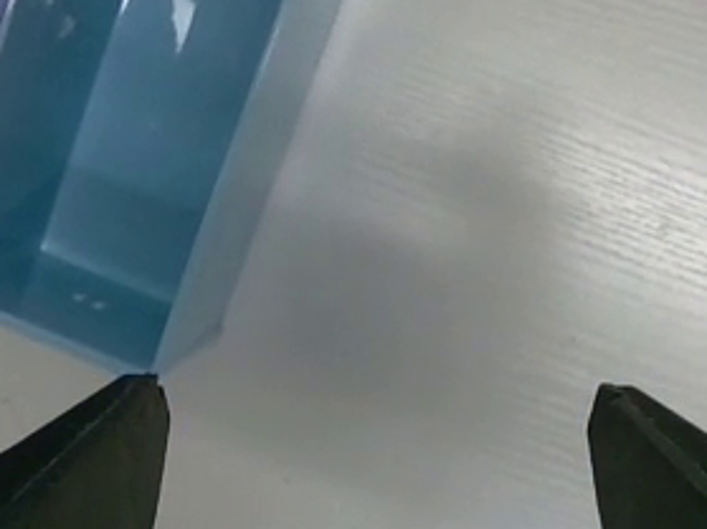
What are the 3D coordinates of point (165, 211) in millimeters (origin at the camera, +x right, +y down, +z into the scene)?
(-64, -18, 344)

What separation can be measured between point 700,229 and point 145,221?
18.7 cm

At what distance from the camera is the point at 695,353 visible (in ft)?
1.07

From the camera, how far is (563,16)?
12.71 inches

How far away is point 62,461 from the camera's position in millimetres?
109

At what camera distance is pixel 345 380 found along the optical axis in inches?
13.58

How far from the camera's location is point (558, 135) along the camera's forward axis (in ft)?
1.07

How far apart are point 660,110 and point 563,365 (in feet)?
0.30

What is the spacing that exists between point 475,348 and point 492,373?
0.035 ft

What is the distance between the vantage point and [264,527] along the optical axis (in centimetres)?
35.4

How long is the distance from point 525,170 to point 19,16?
0.534ft

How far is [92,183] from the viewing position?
347mm

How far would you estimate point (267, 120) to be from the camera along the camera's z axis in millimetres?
292

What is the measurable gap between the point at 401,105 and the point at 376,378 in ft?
0.31

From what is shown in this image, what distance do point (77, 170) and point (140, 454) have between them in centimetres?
22.4

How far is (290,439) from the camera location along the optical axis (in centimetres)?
35.0

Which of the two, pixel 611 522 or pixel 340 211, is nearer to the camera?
pixel 611 522

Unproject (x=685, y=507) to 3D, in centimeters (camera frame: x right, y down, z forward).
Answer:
(3.5, 2.6, 10.4)

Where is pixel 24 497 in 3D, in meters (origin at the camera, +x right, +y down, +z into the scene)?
(-0.032, 0.023, 0.098)

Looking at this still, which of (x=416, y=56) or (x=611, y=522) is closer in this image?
(x=611, y=522)
